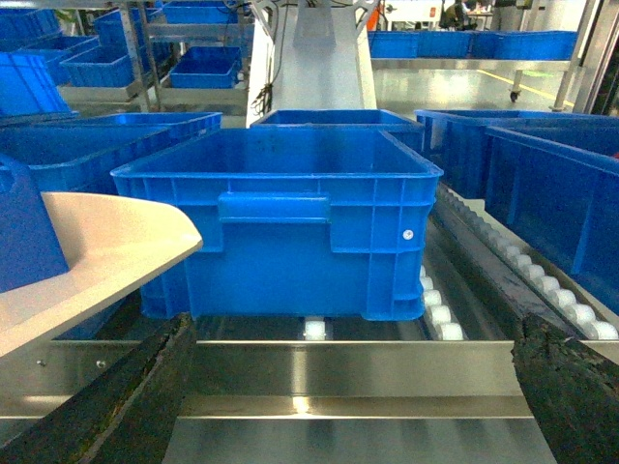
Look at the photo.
The along-axis distance from the fingertips to the crate @ (310, 217) works out to 10 inches.
The crate @ (310, 217) lies to the gripper's left.
With respect to the fingers, the handle @ (246, 207) is located on the left.
The forward offset of the handle @ (246, 207) from the gripper's fingertips along the gripper's axis is 10 inches.
